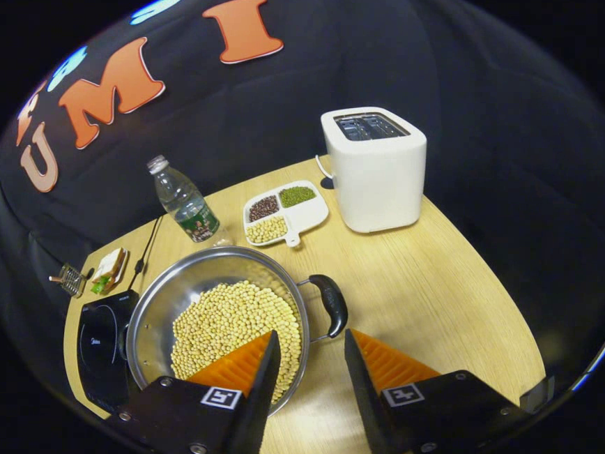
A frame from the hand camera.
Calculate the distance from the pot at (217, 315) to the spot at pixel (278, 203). 262 mm.
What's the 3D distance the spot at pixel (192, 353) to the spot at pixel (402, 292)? 300 mm.
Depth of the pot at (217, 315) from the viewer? 276 mm.
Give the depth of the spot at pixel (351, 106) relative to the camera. 539 mm.
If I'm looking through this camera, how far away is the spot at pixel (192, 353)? 235 mm.
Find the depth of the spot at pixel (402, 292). 250 mm.
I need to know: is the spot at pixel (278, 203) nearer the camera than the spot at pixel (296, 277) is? No.
